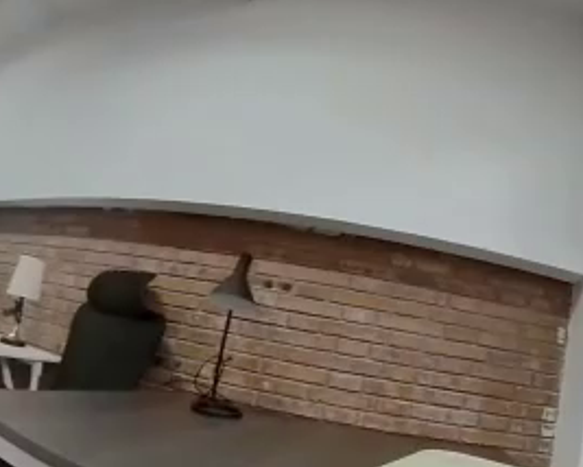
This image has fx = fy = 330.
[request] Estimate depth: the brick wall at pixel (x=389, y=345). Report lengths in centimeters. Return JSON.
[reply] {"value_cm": 105.7}
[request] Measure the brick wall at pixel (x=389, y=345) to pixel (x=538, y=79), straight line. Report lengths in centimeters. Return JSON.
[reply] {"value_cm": 138.3}
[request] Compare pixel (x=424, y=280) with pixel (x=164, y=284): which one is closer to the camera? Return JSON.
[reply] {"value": "pixel (x=424, y=280)"}
